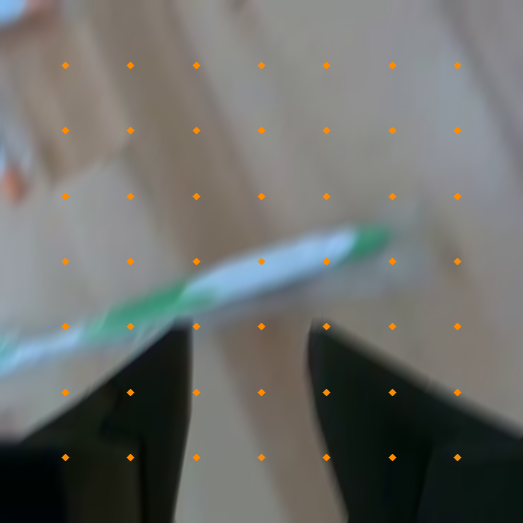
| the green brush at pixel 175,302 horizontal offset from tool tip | left 22 millimetres |
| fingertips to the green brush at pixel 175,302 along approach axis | 61 millimetres |
